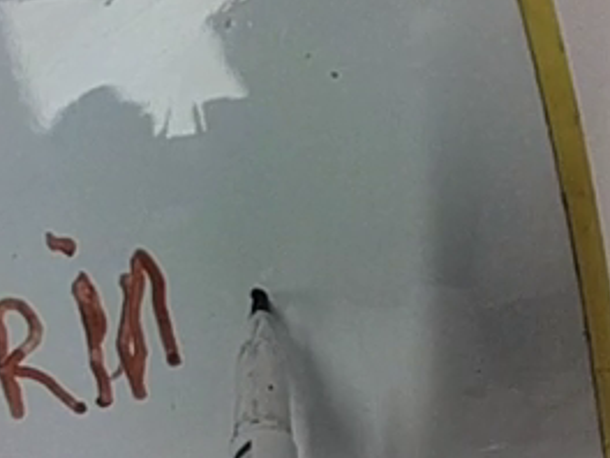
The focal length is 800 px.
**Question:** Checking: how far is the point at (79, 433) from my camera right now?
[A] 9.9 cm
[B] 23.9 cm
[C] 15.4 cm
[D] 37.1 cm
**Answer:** [C] 15.4 cm

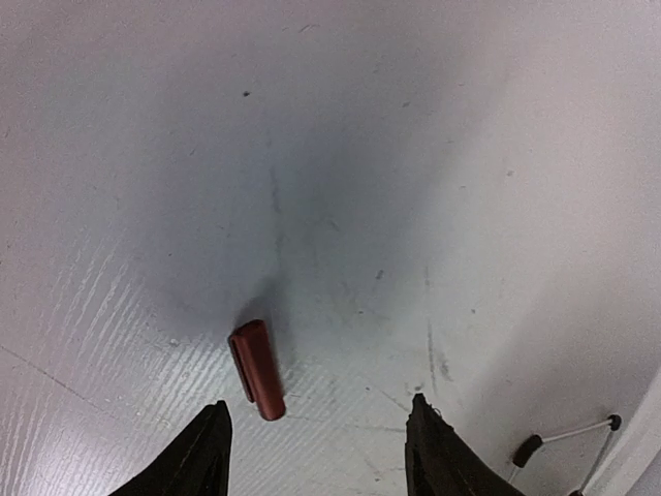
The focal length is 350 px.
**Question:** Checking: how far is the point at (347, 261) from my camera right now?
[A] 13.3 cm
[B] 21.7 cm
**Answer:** [A] 13.3 cm

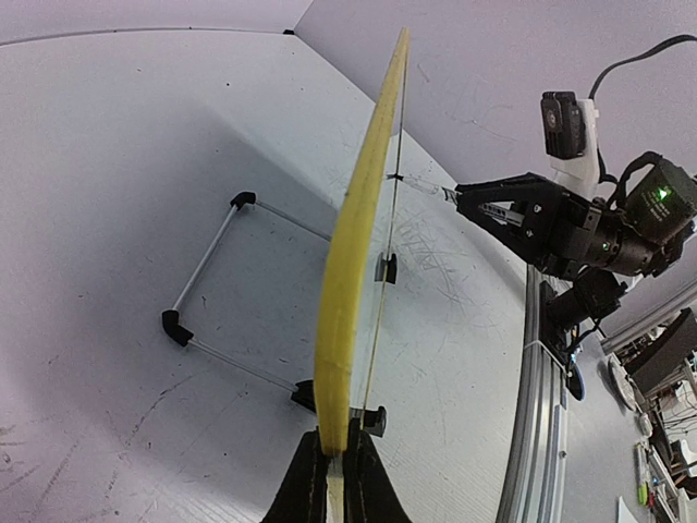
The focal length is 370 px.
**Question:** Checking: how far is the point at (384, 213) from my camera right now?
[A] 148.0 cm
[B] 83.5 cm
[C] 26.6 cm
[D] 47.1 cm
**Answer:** [D] 47.1 cm

